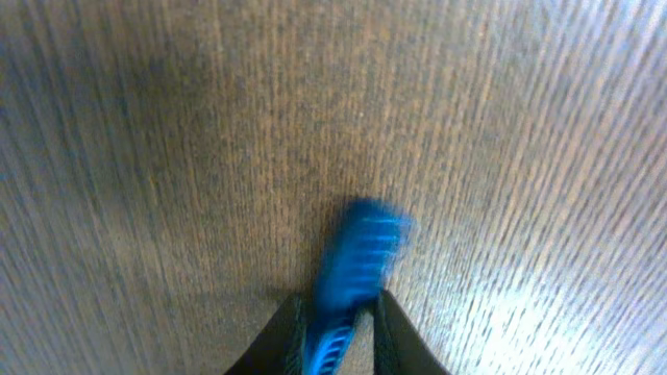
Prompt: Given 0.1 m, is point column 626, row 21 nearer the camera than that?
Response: Yep

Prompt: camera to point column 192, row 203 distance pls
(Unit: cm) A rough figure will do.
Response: Around 8 cm

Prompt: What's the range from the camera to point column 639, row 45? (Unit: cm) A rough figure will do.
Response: Around 7 cm

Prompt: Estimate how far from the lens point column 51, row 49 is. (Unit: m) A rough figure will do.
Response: Around 0.07 m

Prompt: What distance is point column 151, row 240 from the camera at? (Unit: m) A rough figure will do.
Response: Around 0.09 m

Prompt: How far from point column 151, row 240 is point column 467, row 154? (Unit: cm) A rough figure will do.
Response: Around 8 cm

